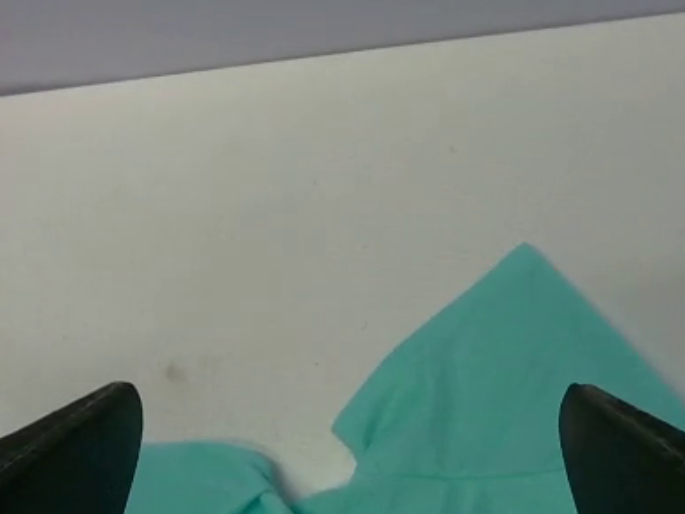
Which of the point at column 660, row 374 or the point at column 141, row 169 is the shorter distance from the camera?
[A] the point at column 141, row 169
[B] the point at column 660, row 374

B

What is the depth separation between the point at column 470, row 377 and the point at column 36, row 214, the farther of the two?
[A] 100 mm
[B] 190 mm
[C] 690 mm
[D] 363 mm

B

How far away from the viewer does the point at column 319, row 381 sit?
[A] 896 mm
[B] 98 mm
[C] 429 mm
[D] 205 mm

C

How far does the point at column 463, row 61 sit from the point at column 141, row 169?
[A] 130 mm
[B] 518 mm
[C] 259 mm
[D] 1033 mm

C

